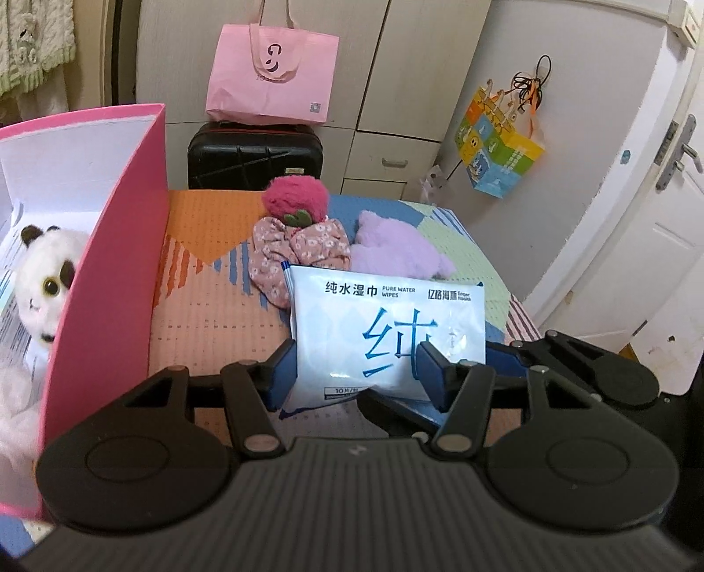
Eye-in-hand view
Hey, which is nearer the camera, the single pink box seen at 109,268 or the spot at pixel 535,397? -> the spot at pixel 535,397
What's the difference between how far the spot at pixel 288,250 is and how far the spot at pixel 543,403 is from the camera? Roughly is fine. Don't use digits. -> seven inches
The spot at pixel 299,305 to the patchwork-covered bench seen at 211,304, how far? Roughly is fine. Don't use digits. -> four inches
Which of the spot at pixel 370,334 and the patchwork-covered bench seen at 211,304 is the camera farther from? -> the patchwork-covered bench seen at 211,304
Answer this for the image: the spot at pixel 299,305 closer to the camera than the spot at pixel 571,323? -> yes
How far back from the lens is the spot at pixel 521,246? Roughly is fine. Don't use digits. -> thirty-one inches
